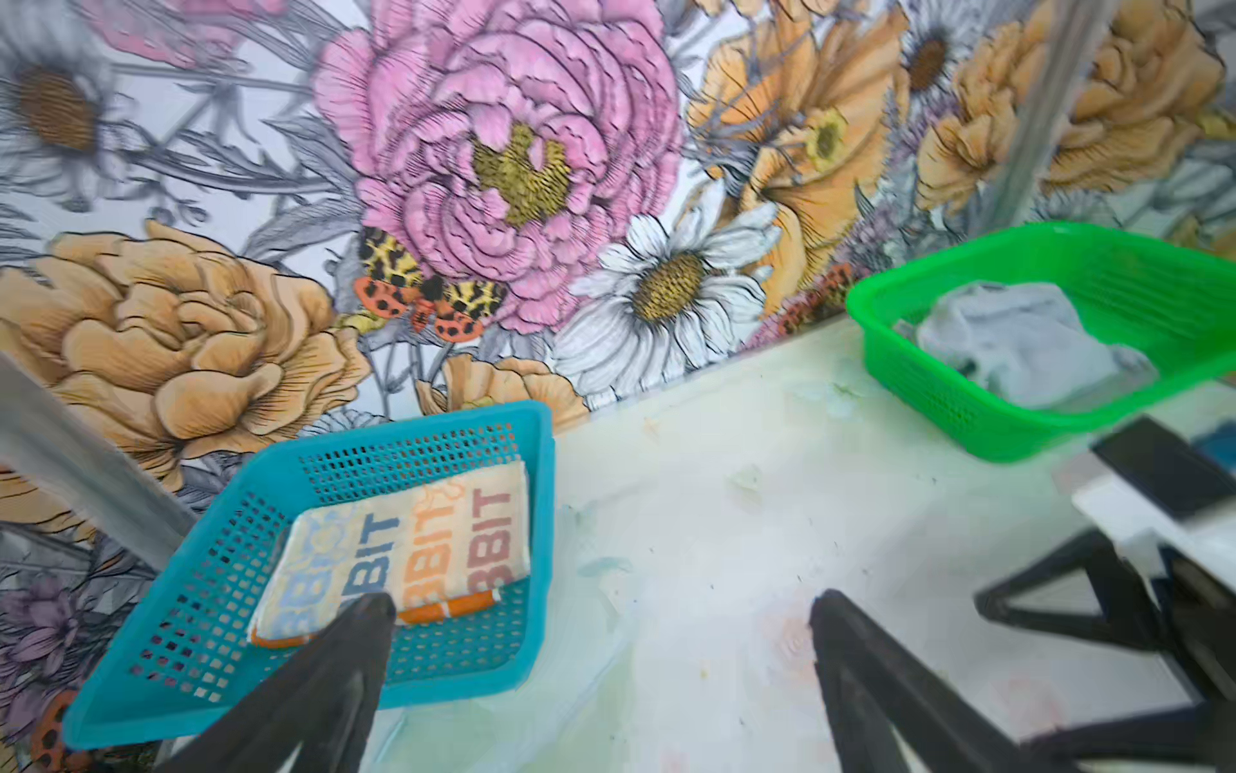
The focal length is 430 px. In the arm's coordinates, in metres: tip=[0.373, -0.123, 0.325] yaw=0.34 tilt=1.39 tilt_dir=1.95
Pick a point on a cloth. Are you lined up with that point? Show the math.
Cloth: pixel (431, 543)
Going straight down, the gripper lands: below the picture
Error right in the picture ≈ -0.221 m
Error up in the picture ≈ 0.214 m
Picture right, in the arm's axes = (cos(yaw), sin(yaw)) = (cos(0.34), sin(0.34)) = (0.943, 0.333)
Picture up, in the arm's axes = (-sin(yaw), cos(yaw)) = (-0.333, 0.943)
Move = error right × picture right + error up × picture up = -0.221 × (0.943, 0.333) + 0.214 × (-0.333, 0.943) = (-0.280, 0.128) m
Target = tip + move = (0.373, -0.123) + (-0.280, 0.128) = (0.093, 0.005) m
Distance to move = √((-0.280)² + 0.128²) = 0.308 m
Lined up (within 0.02 m)? 0.308 ≥ 0.02, so no
